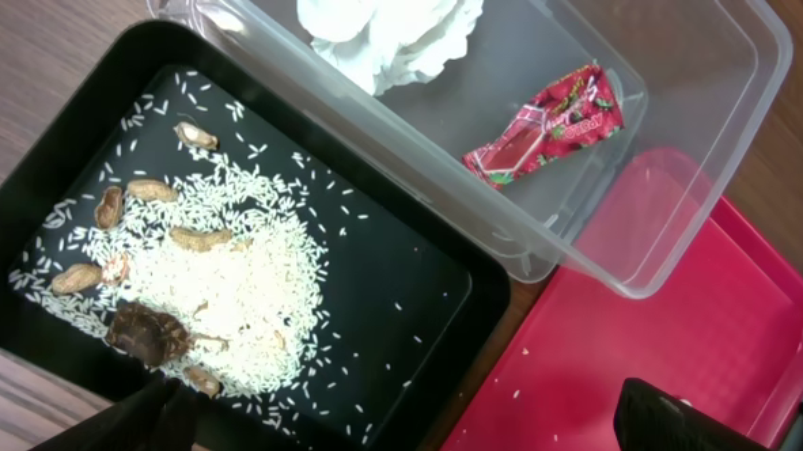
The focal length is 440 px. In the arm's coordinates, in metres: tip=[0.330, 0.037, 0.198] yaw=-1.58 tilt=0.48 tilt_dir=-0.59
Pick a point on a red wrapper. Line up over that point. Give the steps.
Red wrapper: pixel (569, 117)
Spot straight below the gripper: (318, 277)
Error right in the image ~ 0.178 m
Error up in the image ~ 0.115 m
Image right, in the arm's axes = (cos(yaw), sin(yaw)) = (cos(-1.58), sin(-1.58)) = (-0.009, -1.000)
Image up, in the arm's axes = (-sin(yaw), cos(yaw)) = (1.000, -0.009)
Move = error right * image right + error up * image up = 0.178 * (-0.009, -1.000) + 0.115 * (1.000, -0.009) = (0.113, -0.179) m
Goal = tip + move = (0.330, 0.037) + (0.113, -0.179) = (0.443, -0.142) m
Distance to move = sqrt(0.113**2 + (-0.179)**2) = 0.212 m
Lined up before moving (within 0.02 m)? 0.212 >= 0.02, so no
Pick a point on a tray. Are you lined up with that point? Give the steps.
Tray: pixel (723, 338)
Spot straight below the gripper: (318, 277)
Error right in the image ~ 0.364 m
Error up in the image ~ -0.067 m
Image right, in the arm's axes = (cos(yaw), sin(yaw)) = (cos(-1.58), sin(-1.58)) = (-0.009, -1.000)
Image up, in the arm's axes = (-sin(yaw), cos(yaw)) = (1.000, -0.009)
Move = error right * image right + error up * image up = 0.364 * (-0.009, -1.000) + (-0.067) * (1.000, -0.009) = (-0.070, -0.363) m
Goal = tip + move = (0.330, 0.037) + (-0.070, -0.363) = (0.260, -0.326) m
Distance to move = sqrt((-0.070)**2 + (-0.363)**2) = 0.370 m
Lined up (within 0.02 m)? 0.370 >= 0.02, so no
